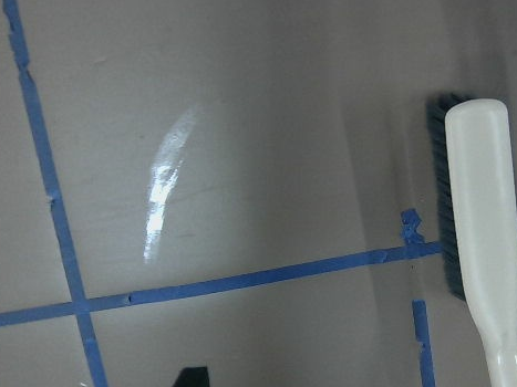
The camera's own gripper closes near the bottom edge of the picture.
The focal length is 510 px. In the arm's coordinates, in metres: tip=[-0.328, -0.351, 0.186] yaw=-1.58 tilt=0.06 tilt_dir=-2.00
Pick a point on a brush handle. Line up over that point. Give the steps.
Brush handle: pixel (478, 144)
Spot straight below the gripper: (327, 237)
Offset right in the picture ≈ 0.087 m
Offset up in the picture ≈ 0.066 m
Picture right, in the arm's axes = (cos(yaw), sin(yaw)) = (cos(-1.58), sin(-1.58)) = (-0.009, -1.000)
Picture up, in the arm's axes = (-sin(yaw), cos(yaw)) = (1.000, -0.009)
Move = offset right × picture right + offset up × picture up = 0.087 × (-0.009, -1.000) + 0.066 × (1.000, -0.009) = (0.065, -0.088) m
Target = tip + move = (-0.328, -0.351) + (0.065, -0.088) = (-0.263, -0.439) m
Length of the move = √(0.065² + (-0.088)²) = 0.109 m
Lined up before the move (within 0.02 m)? 0.109 ≥ 0.02, so no
